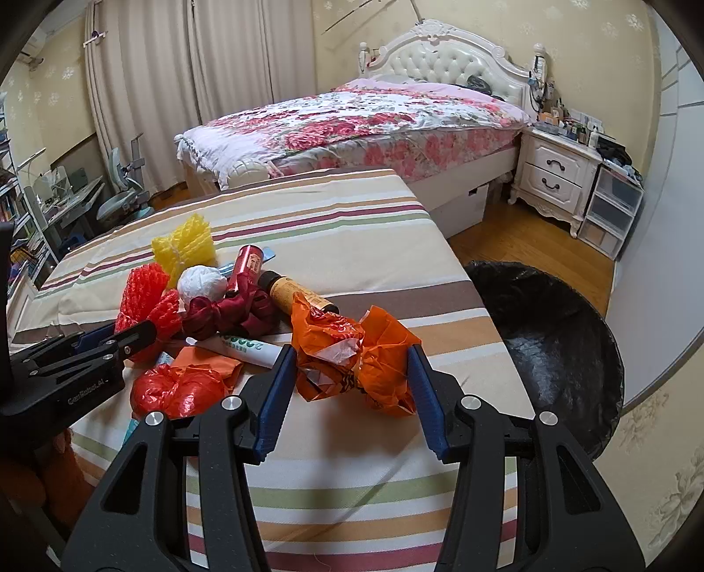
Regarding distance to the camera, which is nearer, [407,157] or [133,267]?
[133,267]

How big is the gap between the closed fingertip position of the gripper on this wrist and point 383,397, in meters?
0.03

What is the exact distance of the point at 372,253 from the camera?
0.24 m

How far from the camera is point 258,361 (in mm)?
159

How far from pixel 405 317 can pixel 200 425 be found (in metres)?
0.15

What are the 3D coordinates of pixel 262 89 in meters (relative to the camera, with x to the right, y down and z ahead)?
(-0.954, -2.052, 2.219)

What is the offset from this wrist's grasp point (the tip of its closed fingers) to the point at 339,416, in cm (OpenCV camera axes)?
(-0.9, 3.9, 1.3)

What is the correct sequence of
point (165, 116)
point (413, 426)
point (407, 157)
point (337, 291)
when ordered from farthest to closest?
point (165, 116) > point (407, 157) > point (337, 291) > point (413, 426)

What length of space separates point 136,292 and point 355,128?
711mm

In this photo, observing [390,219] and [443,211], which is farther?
[443,211]

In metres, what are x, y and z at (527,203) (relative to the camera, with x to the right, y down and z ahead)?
(1.219, -0.562, 1.556)

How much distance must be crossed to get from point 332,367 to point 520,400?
119 mm

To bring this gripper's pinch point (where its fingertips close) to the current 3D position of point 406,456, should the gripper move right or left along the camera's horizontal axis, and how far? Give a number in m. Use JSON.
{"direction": "right", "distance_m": 0.027}

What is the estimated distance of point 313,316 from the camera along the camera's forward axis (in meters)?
0.12

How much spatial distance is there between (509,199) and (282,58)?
266.3 cm

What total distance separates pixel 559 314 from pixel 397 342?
0.33 m

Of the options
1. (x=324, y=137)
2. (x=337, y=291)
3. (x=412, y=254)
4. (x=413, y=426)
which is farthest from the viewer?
(x=324, y=137)

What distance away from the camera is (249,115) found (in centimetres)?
127.6

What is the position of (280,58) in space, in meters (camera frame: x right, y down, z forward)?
(-0.780, -2.427, 2.089)

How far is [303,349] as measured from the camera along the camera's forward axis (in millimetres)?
109

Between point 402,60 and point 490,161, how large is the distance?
61.78 inches

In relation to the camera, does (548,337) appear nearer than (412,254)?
No

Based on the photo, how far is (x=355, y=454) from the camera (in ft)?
0.41

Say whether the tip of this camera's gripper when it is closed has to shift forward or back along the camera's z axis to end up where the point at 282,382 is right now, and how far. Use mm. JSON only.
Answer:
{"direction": "back", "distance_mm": 37}

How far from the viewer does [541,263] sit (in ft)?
3.73

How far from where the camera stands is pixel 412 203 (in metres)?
0.30

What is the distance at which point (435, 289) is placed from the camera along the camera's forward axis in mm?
205
